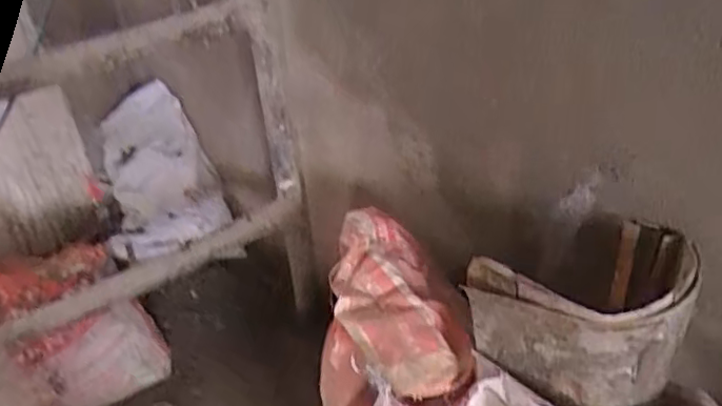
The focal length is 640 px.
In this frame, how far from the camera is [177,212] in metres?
1.552

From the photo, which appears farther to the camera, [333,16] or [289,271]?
[289,271]

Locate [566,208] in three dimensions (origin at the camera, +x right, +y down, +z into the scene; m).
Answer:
(0.287, 0.008, 0.885)

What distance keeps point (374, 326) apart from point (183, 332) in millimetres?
792

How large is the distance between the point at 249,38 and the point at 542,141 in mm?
533

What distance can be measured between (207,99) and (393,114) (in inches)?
23.07

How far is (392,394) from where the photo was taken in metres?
0.753

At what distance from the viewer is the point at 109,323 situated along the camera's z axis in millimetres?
1289

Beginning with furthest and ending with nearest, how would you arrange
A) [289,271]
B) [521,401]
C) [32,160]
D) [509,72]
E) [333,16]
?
[32,160], [289,271], [333,16], [509,72], [521,401]

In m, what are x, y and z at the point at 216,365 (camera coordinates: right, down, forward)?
(-0.321, 0.361, 1.409)

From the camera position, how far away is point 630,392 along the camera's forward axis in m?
0.667

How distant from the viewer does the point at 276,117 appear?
3.937ft

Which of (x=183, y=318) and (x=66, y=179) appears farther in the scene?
(x=66, y=179)

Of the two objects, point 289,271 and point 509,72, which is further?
point 289,271

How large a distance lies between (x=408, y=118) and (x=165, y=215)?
0.762 meters

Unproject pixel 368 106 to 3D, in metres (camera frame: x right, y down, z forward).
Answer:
(0.014, -0.169, 1.115)

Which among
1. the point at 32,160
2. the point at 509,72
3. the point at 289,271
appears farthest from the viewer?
the point at 32,160

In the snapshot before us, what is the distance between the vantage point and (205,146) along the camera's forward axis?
5.357 ft

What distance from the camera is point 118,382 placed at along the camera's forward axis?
4.320ft

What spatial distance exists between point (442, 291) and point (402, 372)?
0.186 metres

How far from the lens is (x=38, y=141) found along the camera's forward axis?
163.7 centimetres

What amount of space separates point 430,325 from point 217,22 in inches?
23.22

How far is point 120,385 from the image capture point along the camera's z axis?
1.319m
